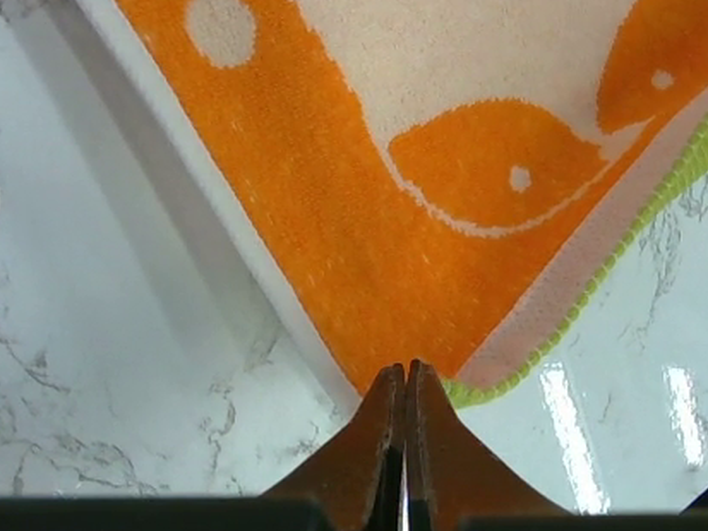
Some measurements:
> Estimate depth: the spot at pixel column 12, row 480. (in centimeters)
17 centimeters
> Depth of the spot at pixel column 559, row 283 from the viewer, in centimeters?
18 centimeters
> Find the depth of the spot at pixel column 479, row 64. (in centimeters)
20 centimeters
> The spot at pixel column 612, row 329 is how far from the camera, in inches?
10 inches
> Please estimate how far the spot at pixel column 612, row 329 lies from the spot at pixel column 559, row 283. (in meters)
0.08 meters
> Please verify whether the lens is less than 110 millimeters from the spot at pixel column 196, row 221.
No
